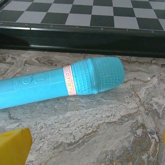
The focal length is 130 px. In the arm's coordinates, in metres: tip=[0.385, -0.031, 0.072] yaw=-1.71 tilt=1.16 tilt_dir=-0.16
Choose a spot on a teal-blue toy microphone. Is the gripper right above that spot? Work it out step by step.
Teal-blue toy microphone: at (54, 83)
Where the gripper would land: (95, 154)
Error right in the picture: about -0.045 m
Error up in the picture: about 0.062 m
Picture right, in the arm's axes = (cos(yaw), sin(yaw)) = (cos(-1.71), sin(-1.71)) = (-0.139, -0.990)
Picture up, in the arm's axes = (-sin(yaw), cos(yaw)) = (0.990, -0.139)
Move = error right * picture right + error up * picture up = -0.045 * (-0.139, -0.990) + 0.062 * (0.990, -0.139) = (0.068, 0.036) m
New position = tip + move = (0.385, -0.031) + (0.068, 0.036) = (0.453, 0.005) m
Length of the move = sqrt(0.068^2 + 0.036^2) = 0.077 m
Lined up (within 0.02 m)? 0.077 >= 0.02, so no
